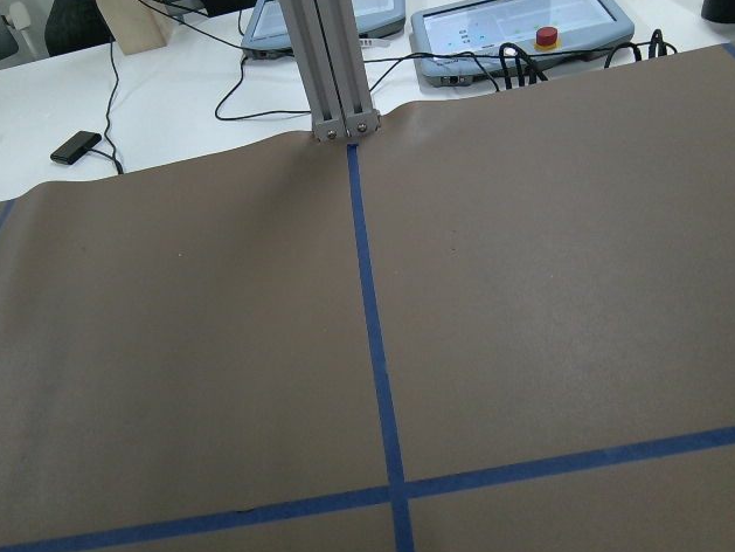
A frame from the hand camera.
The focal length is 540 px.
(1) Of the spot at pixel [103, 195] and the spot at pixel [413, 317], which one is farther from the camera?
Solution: The spot at pixel [103, 195]
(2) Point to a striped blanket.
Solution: This image doesn't seem to have a striped blanket in it.
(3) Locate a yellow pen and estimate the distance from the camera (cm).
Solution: I can't find the yellow pen in this picture.
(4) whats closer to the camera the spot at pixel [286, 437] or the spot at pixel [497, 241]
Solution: The spot at pixel [286, 437]
